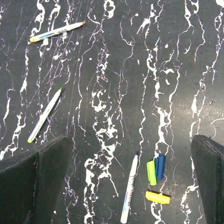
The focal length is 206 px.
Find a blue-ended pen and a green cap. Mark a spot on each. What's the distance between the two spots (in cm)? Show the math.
Blue-ended pen: at (129, 188), depth ~ 36.3 cm
Green cap: at (151, 172), depth ~ 35.5 cm
Offset in the image plane ~ 4.8 cm
Depth offset = 36.3 - 35.5 = 0.8 cm
Straight-line distance = sqrt(offset in the image plane**2 + depth offset**2) = sqrt(4.8**2 + 0.8**2) = 4.9 cm
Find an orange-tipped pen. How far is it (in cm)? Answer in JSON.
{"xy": [56, 31], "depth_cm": 43.3}
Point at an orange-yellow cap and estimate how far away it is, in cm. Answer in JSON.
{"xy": [158, 197], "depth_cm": 34.7}
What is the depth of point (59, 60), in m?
0.433
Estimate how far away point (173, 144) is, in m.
0.358
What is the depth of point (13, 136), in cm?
44.7
